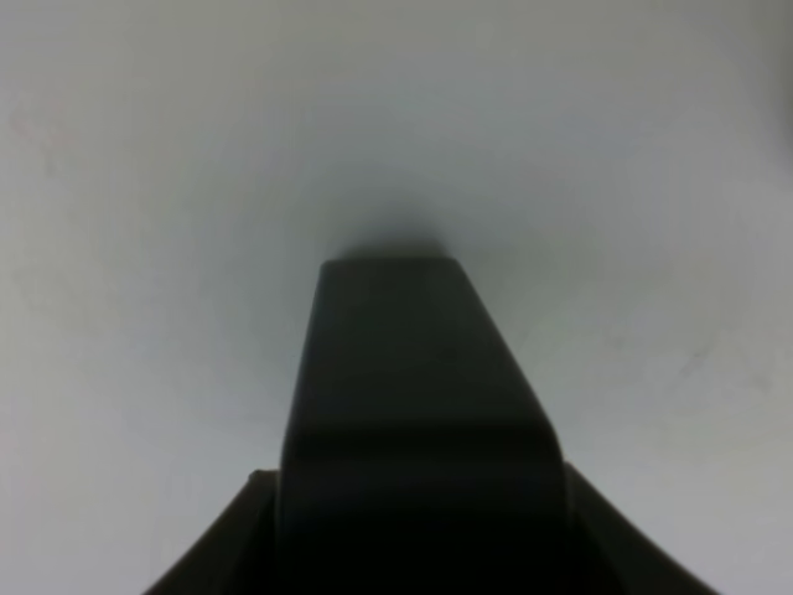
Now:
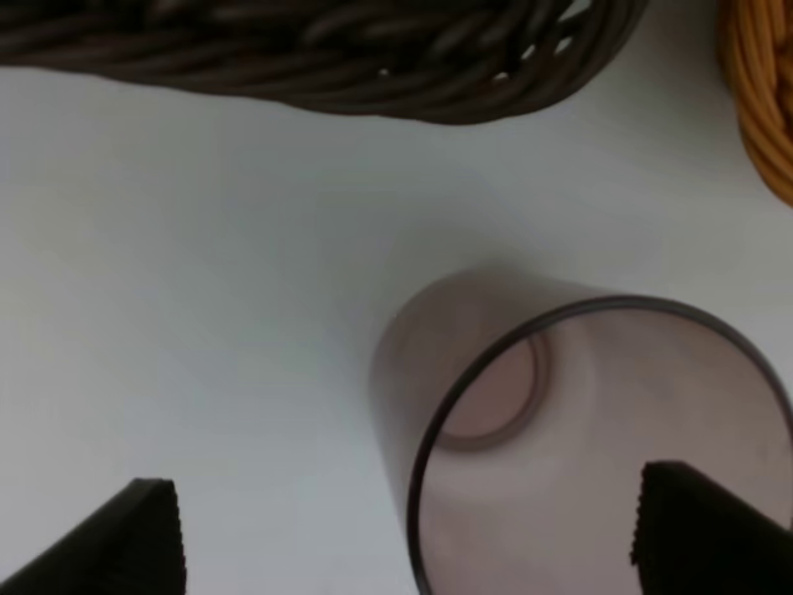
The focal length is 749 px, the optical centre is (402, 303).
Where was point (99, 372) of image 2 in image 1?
[478, 79]
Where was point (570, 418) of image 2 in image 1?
out of view
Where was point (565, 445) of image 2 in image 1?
out of view
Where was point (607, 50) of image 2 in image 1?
out of view
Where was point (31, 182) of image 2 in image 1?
out of view
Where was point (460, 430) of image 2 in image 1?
out of view
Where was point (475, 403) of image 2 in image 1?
out of view
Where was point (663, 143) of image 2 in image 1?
out of view
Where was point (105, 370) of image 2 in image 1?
[485, 76]
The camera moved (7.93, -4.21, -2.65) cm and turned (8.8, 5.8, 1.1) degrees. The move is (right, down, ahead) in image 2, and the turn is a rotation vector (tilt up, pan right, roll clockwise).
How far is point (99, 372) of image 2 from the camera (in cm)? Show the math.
Match in image 1: (478, 79)
Lens distortion: small
With the camera's turn undone = (478, 79) rotated by (-8.8, -5.8, -1.1) degrees = (397, 200)
Shift in x = 397 - 99 = 298 px
Pixels from centre = 397 - 402 = -5 px
Depth = (focal length · move right - pixels from centre · move ahead) / shift = (749 · 7.93 - (-5) · (-2.65)) / 298 = (5939.57 - 13.25) / 298 = 5926.32 / 298 = 19.9 cm
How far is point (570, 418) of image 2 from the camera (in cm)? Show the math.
Match in image 1: out of view, so can't triangulate
Depth ≈ 22.2 cm
